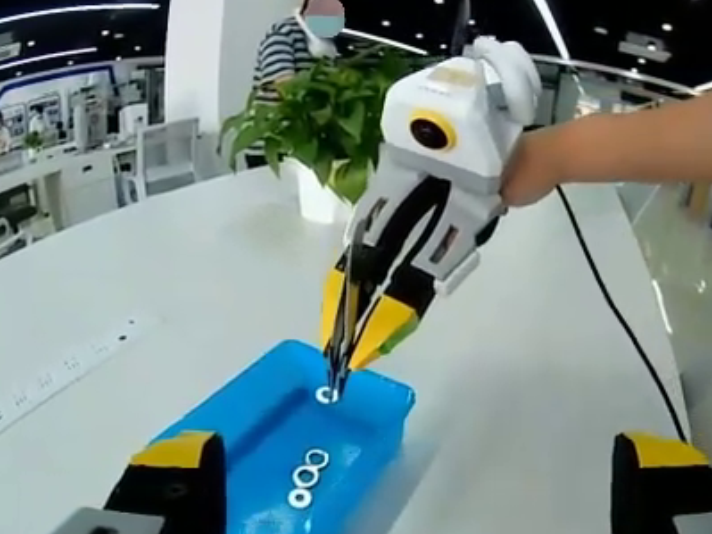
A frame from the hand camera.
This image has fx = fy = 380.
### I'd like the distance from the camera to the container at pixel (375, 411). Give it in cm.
27.9cm

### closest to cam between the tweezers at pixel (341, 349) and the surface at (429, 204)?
the tweezers at pixel (341, 349)

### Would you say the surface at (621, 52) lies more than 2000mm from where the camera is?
yes

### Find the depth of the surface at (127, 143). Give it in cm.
228.6cm

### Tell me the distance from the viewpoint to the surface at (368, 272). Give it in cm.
22.4cm

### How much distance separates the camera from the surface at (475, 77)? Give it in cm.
17.1cm

